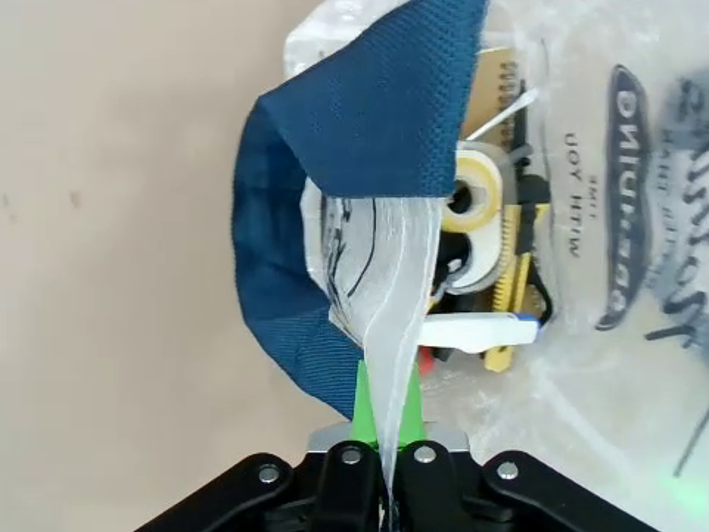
Need depth of pixel <192, 18> from the camera. Answer in inches. Tell me briefly.
Answer: Approximately 13.0 inches.
Is pixel <230, 422> less than 8.8 inches out from the lens? Return a boolean.
Answer: False
Distance of pixel <21, 439> from the lens? Answer in inches. Tell me briefly.
Answer: Close to 13.7 inches.
How much distance separates the camera from pixel <294, 21>? Answer in inches. Tell me briefly.
Answer: Around 13.5 inches.
